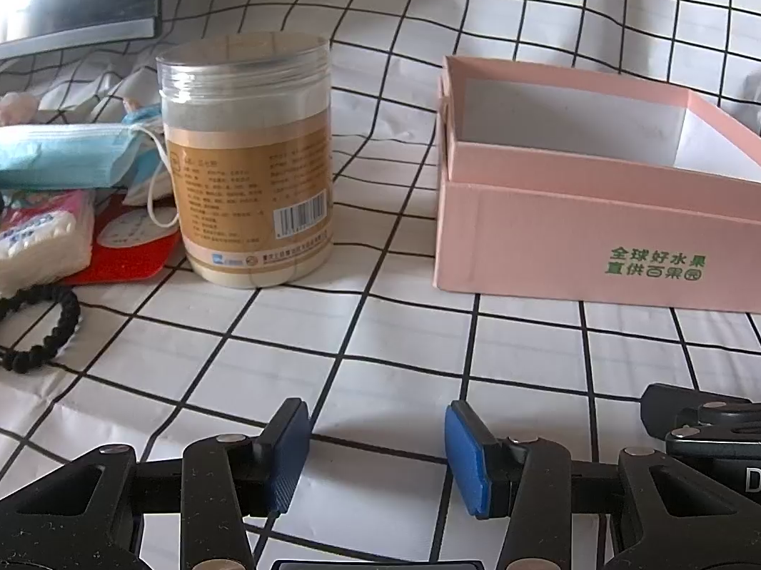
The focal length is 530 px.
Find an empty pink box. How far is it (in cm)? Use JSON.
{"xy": [624, 246], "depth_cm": 20.3}
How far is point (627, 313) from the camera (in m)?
0.21
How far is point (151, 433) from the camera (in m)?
0.16
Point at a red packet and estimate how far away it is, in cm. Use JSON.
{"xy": [128, 246], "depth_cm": 23.5}
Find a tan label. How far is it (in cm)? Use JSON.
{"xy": [249, 160], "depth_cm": 18.2}
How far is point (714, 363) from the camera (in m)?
0.19
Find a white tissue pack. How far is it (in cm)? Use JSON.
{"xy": [42, 239], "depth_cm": 20.1}
